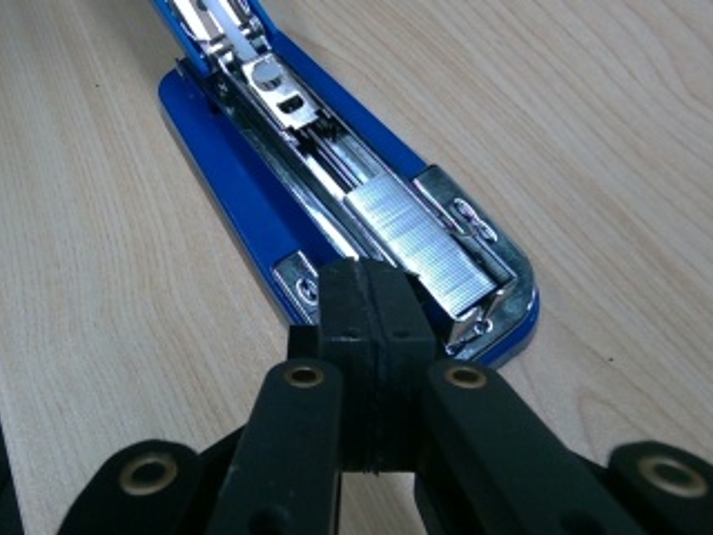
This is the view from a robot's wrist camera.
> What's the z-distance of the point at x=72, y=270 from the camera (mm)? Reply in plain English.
I'd estimate 137 millimetres.
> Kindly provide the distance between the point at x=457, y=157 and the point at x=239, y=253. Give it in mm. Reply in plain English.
Somewhere around 73 millimetres.
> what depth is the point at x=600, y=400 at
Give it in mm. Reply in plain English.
About 122 millimetres from the camera.
